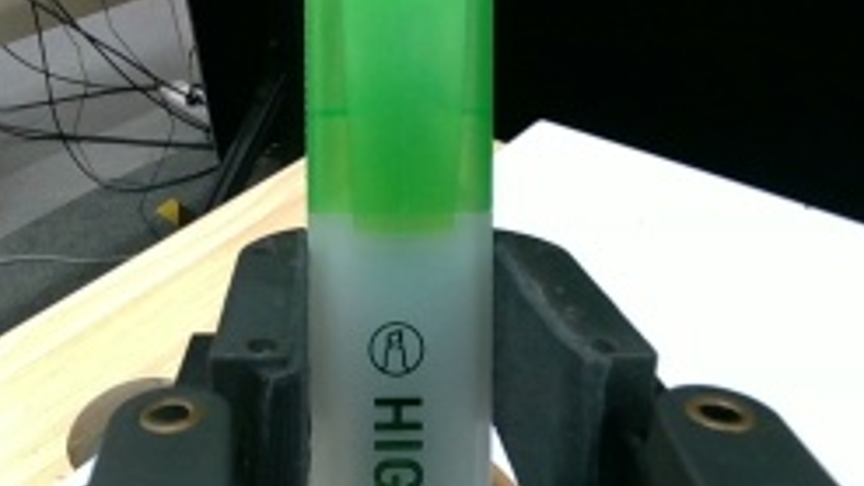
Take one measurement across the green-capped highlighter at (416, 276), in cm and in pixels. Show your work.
Physical size: about 2.2 cm
Endpoints: (313, 276), (491, 276)
Size in pixels = 491 - 313 = 178 px
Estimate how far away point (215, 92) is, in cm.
161.7
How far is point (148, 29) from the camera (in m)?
2.285
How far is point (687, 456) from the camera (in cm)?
6.4
